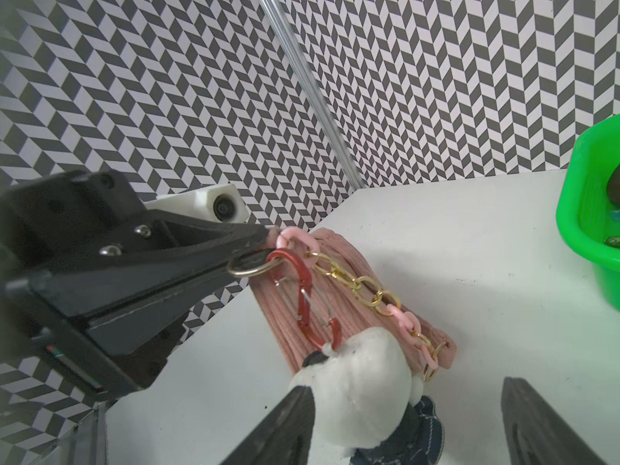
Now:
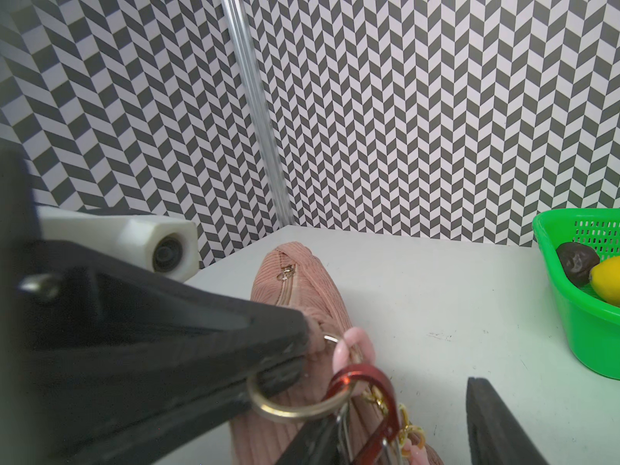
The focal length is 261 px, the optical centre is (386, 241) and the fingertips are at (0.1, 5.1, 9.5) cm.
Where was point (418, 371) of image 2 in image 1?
[437, 315]
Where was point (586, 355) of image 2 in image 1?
[612, 298]
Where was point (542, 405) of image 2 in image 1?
[557, 353]
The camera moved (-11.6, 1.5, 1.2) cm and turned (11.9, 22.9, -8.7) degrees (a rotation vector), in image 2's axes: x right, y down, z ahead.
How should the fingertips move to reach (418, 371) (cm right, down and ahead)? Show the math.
Match in image 1: (437, 315)
Lens distortion: small
Without the rotation = (437, 315) rotated by (-11.9, -22.9, 8.7) degrees = (313, 379)
Shift in x = 313 − 418 = -105 px
Pixels from centre = 313 − 386 = -73 px
Depth = (focal length × move right − pixels from centre × move ahead) / shift = (261 × (-11.6) − (-73) × 1.2) / (-105) = (-3027.6 − (-87.6)) / (-105) = -2940 / (-105) = 28.0 cm
Right of the camera ≈ 3.4 cm
Down from the camera ≈ 13.0 cm
From the fingertips = (right, down, depth) − fingertips = (3.4, 13.0, 28.0) − (0.1, 5.1, 9.5) = (3.3, 7.9, 18.5) cm
Would closing now pinch that exact spot? no
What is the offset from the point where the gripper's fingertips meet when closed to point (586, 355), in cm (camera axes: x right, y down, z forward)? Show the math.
Match in image 1: (612, 298)
Lens distortion: small
Without the rotation = (612, 298) rotated by (-11.9, -22.9, 8.7) degrees = (467, 362)
Shift in x = 467 − 586 = -119 px
Pixels from centre = 467 − 386 = 81 px
Depth = (focal length × move right − pixels from centre × move ahead) / shift = (261 × (-11.6) − 81 × 1.2) / (-119) = (-3027.6 − 97.2) / (-119) = -3124.8 / (-119) = 26.3 cm
Right of the camera ≈ 20.1 cm
Down from the camera ≈ 10.8 cm
From the fingertips = (right, down, depth) − fingertips = (20.1, 10.8, 26.3) − (0.1, 5.1, 9.5) = (20.0, 5.7, 16.8) cm
Would closing now pinch that exact spot? no
